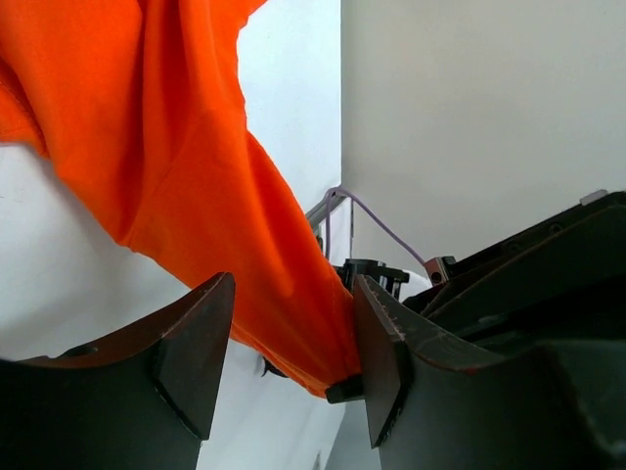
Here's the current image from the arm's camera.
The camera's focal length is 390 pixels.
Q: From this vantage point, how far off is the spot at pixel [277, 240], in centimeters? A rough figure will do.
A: Estimated at 17 cm.
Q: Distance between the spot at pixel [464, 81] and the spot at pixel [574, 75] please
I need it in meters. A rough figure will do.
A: About 0.16 m.
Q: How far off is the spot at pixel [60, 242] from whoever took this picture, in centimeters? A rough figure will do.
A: Looks like 21 cm.
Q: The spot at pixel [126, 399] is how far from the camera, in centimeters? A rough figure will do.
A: It's about 6 cm away.
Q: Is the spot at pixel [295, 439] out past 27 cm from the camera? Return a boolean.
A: True
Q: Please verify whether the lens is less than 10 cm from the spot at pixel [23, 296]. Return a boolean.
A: False
